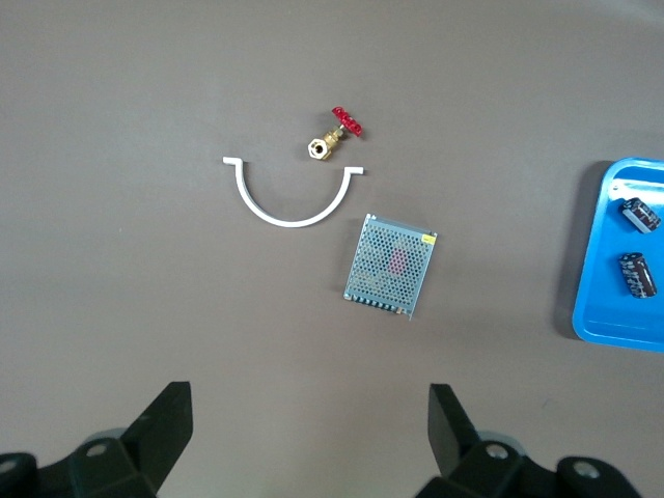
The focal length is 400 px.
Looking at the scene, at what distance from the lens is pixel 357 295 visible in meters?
0.579

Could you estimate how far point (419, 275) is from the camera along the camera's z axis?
56.1 centimetres

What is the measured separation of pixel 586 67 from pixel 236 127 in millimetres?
499

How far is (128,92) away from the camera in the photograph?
57.9 centimetres

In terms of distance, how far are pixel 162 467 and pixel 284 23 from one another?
58.3 centimetres

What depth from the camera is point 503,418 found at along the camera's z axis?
0.625 m

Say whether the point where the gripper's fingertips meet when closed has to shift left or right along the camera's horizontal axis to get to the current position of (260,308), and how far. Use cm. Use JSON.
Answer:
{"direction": "left", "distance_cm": 10.3}

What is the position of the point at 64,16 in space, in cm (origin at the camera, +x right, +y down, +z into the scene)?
(-38.4, -33.7, 56.7)

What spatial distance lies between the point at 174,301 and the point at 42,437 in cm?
32.9

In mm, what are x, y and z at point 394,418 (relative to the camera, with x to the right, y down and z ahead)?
(94, 260, 631)

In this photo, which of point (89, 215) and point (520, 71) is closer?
point (520, 71)

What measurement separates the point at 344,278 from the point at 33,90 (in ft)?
1.745

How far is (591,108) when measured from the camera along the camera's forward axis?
0.560m

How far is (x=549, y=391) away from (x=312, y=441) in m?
0.378

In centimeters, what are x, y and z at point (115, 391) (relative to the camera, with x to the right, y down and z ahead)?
(-35.3, 22.2, 64.1)

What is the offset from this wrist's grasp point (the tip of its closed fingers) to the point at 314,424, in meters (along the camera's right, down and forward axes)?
(-0.022, 0.210, 0.473)

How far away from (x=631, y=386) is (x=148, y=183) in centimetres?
79.4

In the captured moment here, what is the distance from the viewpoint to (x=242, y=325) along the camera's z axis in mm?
619

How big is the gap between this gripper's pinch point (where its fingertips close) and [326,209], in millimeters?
425

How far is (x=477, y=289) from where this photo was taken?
1.969ft

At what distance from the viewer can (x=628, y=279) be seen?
0.575m

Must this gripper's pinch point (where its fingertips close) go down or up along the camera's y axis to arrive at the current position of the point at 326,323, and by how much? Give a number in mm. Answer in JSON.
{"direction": "down", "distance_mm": 44}

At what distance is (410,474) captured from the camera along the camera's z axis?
0.643m

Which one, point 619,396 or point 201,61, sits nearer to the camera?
point 201,61

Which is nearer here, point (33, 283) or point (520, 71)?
point (520, 71)
